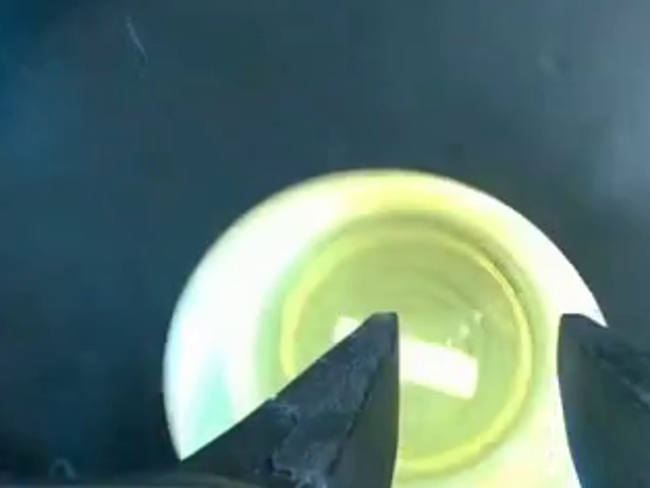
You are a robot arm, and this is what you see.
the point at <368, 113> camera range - 0.215 m.
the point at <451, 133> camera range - 0.211 m.
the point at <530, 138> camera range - 0.206 m.
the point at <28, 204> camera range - 0.243 m.
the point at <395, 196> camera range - 0.209 m.
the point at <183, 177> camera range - 0.231 m.
